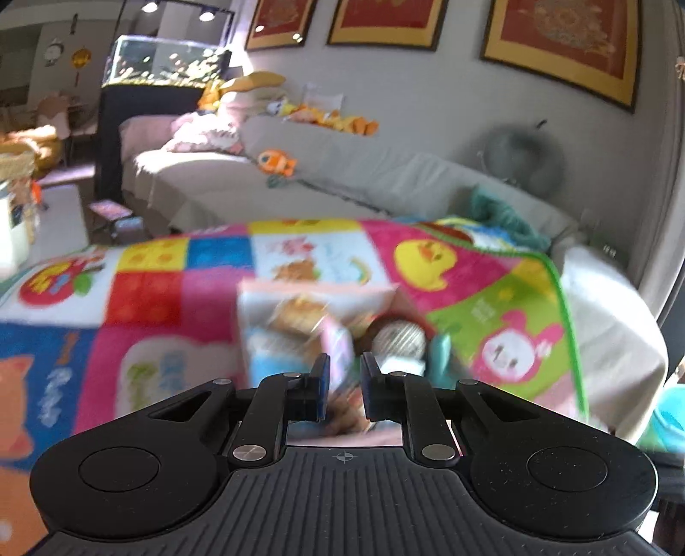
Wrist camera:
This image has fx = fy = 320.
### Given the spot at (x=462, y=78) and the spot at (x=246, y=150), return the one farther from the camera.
the spot at (x=246, y=150)

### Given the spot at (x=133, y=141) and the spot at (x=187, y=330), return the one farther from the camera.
the spot at (x=133, y=141)

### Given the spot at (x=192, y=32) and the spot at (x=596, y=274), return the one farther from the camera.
the spot at (x=192, y=32)

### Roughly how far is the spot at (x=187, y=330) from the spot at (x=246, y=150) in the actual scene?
64.9 inches

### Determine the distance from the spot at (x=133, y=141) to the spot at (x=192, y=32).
63.1 inches

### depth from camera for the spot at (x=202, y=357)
11.7 inches

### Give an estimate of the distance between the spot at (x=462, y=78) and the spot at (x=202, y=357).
56.2 inches

